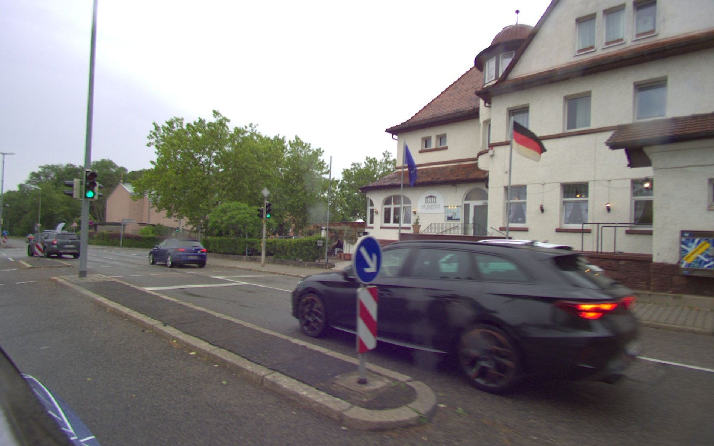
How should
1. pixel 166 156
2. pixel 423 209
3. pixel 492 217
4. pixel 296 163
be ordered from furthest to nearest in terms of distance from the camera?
pixel 296 163, pixel 166 156, pixel 423 209, pixel 492 217

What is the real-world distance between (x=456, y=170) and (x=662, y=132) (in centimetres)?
1115

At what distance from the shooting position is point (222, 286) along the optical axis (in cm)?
1178

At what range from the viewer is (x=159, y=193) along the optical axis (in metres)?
29.4

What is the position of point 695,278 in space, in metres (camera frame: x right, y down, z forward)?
(8.09, 1.29, 8.72)

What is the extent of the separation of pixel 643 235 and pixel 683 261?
15.8 feet

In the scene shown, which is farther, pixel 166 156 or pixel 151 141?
pixel 151 141

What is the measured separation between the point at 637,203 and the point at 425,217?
9236 mm

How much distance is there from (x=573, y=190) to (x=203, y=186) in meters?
23.3

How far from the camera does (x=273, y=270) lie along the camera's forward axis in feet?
59.6

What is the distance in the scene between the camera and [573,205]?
1510 centimetres

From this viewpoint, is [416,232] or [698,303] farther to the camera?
[416,232]

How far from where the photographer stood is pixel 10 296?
8.80 metres

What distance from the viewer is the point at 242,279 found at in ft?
46.8

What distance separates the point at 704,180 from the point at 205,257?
17.9 meters

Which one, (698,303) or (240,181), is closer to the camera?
(698,303)

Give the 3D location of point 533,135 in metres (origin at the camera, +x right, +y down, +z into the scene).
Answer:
(5.88, -2.71, 11.99)

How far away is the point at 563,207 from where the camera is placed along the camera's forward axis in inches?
600

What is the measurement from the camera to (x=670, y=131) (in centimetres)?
913

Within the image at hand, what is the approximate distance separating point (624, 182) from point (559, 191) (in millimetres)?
2141

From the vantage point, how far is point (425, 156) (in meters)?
22.6

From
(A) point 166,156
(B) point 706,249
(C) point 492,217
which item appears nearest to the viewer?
(B) point 706,249

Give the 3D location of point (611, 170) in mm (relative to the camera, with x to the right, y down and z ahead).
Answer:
(9715, -1873, 13861)
